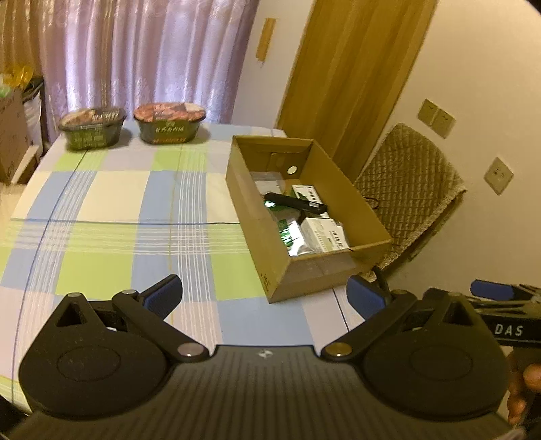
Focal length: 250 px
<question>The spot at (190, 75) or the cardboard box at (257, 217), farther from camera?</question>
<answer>The spot at (190, 75).</answer>
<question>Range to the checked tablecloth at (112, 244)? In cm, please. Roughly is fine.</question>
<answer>41 centimetres.</answer>
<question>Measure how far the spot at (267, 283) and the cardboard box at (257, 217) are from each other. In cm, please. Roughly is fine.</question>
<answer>11 centimetres.</answer>
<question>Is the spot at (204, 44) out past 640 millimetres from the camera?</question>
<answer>Yes.</answer>
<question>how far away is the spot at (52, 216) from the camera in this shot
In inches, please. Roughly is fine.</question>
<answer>16 inches.</answer>
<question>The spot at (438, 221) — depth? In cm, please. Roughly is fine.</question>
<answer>74 centimetres.</answer>
